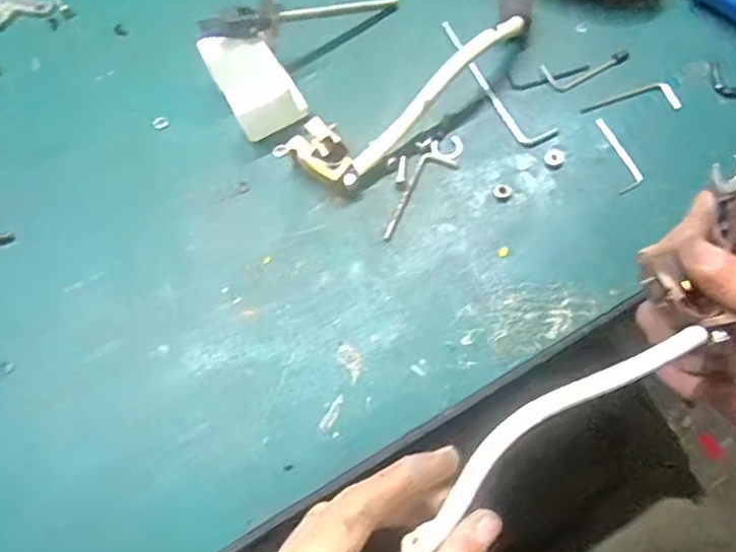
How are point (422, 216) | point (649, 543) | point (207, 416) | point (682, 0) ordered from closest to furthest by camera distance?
point (207, 416), point (422, 216), point (682, 0), point (649, 543)

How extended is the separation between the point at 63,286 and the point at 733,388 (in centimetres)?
33.9

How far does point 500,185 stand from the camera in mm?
333

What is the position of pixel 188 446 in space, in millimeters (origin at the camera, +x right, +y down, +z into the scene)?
(-84, 81, 298)

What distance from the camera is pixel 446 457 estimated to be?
0.245 m

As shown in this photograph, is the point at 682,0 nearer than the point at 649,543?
Yes

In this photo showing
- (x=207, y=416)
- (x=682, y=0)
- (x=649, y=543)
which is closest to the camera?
(x=207, y=416)

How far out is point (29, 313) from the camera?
1.096ft

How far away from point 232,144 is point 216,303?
9.4 centimetres

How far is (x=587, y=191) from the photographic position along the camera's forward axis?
33.1 cm

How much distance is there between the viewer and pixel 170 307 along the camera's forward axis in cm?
32.7

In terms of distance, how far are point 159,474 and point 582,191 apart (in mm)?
257

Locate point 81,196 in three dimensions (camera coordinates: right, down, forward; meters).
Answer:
(-0.156, -0.043, 0.359)

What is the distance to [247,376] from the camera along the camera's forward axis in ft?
1.007

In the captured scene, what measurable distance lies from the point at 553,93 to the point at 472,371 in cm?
17.2

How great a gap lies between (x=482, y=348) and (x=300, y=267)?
10.3cm

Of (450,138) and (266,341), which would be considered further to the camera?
(450,138)

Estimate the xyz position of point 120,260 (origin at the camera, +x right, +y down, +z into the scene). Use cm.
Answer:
(-13.0, -0.8, 34.2)

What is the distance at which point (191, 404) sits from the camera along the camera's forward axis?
1.004ft

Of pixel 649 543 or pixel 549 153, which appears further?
pixel 649 543

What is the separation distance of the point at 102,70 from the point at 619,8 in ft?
1.014

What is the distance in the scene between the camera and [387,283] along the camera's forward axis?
0.319 m

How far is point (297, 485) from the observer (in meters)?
0.287
